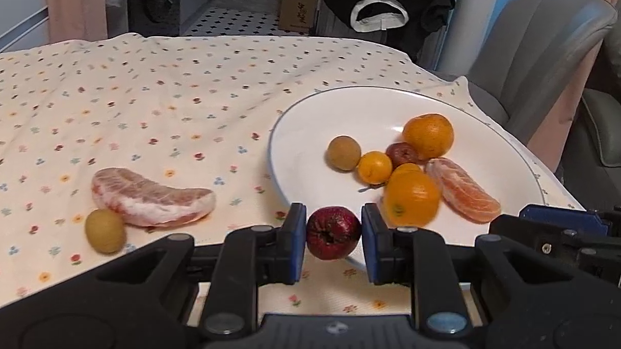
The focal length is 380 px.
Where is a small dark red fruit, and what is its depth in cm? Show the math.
Location: (332, 229)
Edge pixels: (333, 206), (333, 259)
Size in pixels = 259 − 206 = 53 px
Real size ≈ 2.0 cm
Distance from the camera = focal length × real size / size in pixels = 380 × 2.0 / 53 = 14.3 cm
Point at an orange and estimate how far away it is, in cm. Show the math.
Location: (429, 132)
Edge pixels: (415, 117), (445, 152)
Size in pixels = √((445 − 415)² + (152 − 117)²) = 46 px
Real size ≈ 3.8 cm
Distance from the camera = focal length × real size / size in pixels = 380 × 3.8 / 46 = 31.4 cm
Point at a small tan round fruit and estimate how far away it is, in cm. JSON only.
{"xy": [105, 231], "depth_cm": 18.4}
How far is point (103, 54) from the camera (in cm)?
37.2
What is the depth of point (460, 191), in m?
0.27
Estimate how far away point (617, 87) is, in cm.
109.5
